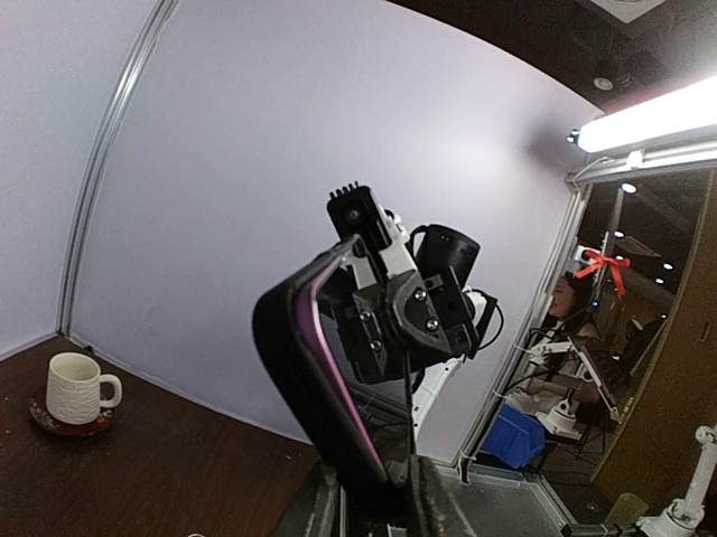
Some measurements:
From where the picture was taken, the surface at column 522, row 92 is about 70 centimetres away.
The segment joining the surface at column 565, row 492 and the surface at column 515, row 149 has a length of 261 centimetres.
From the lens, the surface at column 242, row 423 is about 71 centimetres away.
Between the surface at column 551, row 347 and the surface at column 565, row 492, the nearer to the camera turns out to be the surface at column 551, row 347.
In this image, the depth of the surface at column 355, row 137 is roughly 71 centimetres.
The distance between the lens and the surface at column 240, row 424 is 70 centimetres.
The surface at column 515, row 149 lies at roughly 72 centimetres from the camera.
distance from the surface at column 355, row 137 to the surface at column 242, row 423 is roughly 62 centimetres
